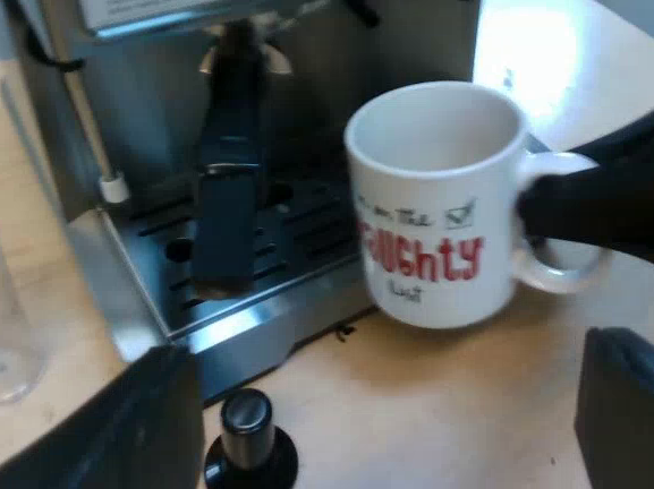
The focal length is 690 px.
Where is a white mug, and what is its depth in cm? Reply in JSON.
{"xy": [442, 273], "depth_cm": 30.9}
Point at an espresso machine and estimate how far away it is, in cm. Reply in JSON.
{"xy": [205, 169], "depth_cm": 24.8}
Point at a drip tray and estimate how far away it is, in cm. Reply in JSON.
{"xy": [306, 229], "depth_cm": 42.3}
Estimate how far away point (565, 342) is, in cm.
45.0
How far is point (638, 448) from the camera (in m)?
0.098
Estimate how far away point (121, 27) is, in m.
0.241
